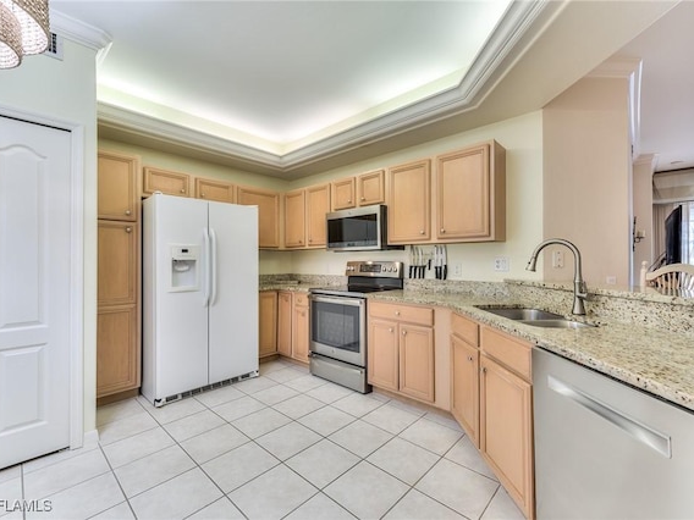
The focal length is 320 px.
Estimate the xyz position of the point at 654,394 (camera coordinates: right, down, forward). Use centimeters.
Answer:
(85, 38, 85)

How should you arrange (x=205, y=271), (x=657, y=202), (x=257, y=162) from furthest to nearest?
1. (x=657, y=202)
2. (x=257, y=162)
3. (x=205, y=271)

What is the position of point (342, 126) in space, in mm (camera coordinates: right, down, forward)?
(-44, -1543, 3671)

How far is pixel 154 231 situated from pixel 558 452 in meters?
3.10

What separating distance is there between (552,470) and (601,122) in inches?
108

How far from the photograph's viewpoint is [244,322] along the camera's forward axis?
10.8ft

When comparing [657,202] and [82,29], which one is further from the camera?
[657,202]

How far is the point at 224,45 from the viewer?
236 centimetres

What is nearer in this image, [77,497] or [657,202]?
[77,497]

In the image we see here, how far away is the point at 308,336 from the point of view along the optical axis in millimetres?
3513

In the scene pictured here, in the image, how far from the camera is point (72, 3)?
2.00 m

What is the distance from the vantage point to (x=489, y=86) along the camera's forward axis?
7.04 feet

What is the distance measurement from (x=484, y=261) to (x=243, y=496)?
8.01ft

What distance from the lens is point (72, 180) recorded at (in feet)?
6.94

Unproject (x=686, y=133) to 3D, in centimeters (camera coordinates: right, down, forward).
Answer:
(447, -166, 402)

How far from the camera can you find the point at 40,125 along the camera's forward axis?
2032mm

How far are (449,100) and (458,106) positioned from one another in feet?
0.30

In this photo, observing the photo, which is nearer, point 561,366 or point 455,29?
point 561,366

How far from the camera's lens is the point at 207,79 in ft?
9.30

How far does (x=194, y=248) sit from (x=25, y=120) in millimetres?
1341

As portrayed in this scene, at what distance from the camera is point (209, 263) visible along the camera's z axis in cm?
303

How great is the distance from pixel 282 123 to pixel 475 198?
2382 millimetres

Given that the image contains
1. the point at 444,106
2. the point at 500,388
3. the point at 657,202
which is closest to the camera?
the point at 500,388
